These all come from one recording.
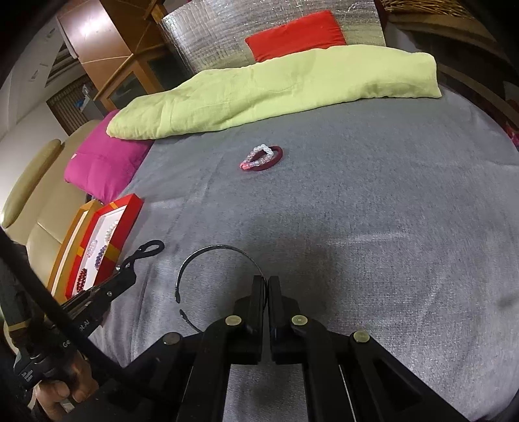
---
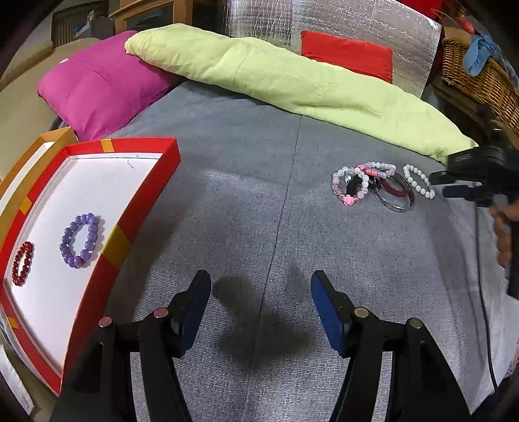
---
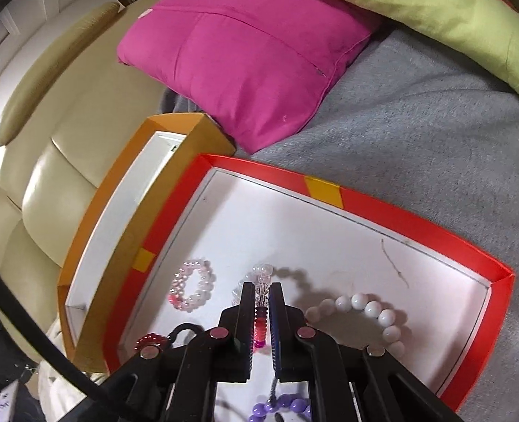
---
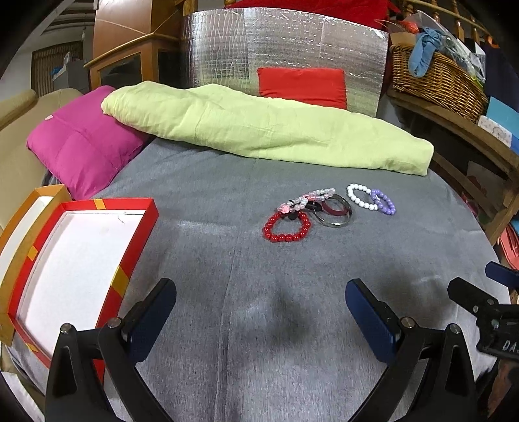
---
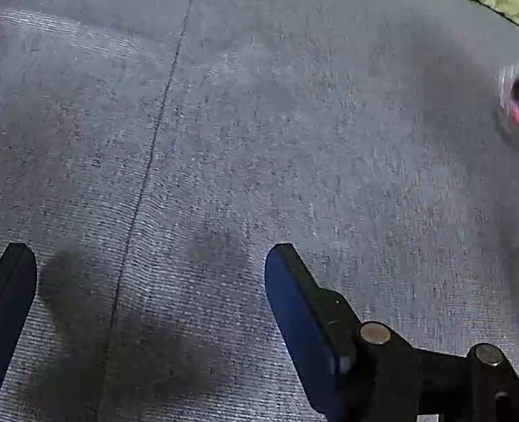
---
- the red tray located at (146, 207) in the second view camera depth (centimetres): 15.5
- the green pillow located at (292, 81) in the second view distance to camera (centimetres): 27.5
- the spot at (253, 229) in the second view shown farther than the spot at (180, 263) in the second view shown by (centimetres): 2.5
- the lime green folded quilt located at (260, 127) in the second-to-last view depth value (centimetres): 37.4
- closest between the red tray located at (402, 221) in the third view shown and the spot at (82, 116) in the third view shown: red tray located at (402, 221) in the third view shown
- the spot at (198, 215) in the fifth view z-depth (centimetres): 15.3
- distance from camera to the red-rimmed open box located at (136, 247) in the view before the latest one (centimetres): 20.3
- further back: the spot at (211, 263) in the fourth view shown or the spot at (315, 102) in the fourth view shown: spot at (315, 102) in the fourth view shown
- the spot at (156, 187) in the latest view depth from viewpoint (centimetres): 15.2
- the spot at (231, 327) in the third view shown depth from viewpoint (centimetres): 8.2
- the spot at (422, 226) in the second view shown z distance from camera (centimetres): 17.6
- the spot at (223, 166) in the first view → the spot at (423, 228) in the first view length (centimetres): 28.3
